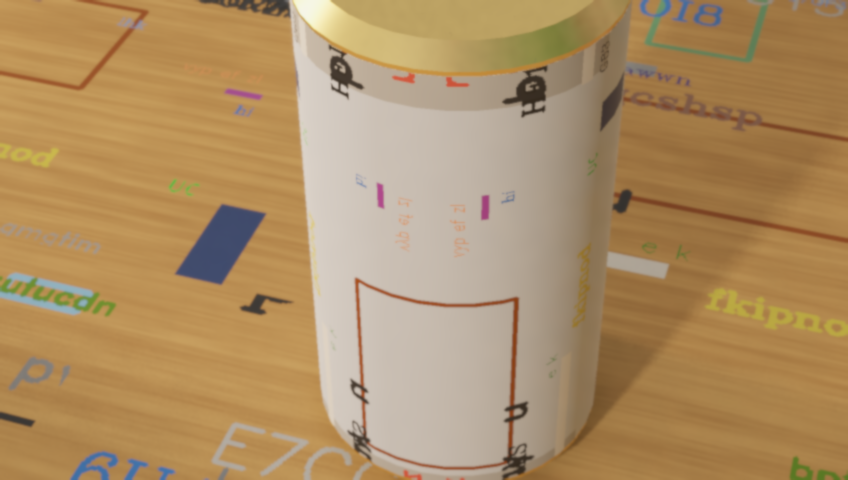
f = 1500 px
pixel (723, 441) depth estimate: 353 millimetres.
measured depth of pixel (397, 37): 265 millimetres.
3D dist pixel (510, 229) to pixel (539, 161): 16 millimetres.
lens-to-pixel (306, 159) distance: 305 millimetres.
